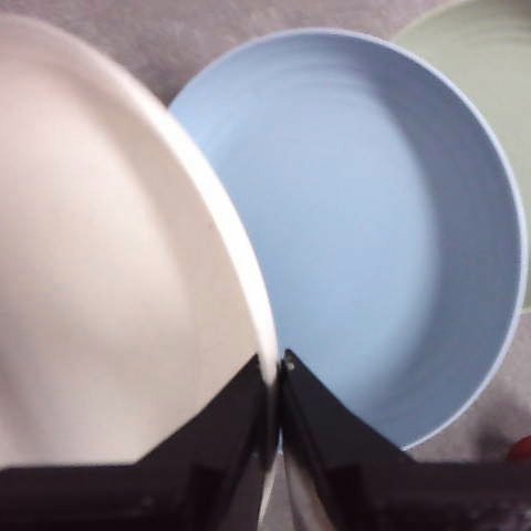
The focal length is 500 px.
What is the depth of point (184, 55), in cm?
40.1
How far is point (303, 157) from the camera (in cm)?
25.3
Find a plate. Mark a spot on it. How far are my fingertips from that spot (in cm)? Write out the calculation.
Where the fingertips would meet: at (273, 367), depth ≈ 13.3 cm
Plate: at (365, 176), depth ≈ 23.7 cm
Forward = object depth − fingertip depth = 23.7 − 13.3 = 10.4 cm
Right of the fingertips ≈ 4.3 cm
Down from the fingertips ≈ -6.9 cm
Straight-line distance = √(forward² + right² + down²) = √(10.4² + 4.3² + (-6.9)²) = 13.2 cm
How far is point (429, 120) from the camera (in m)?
0.208
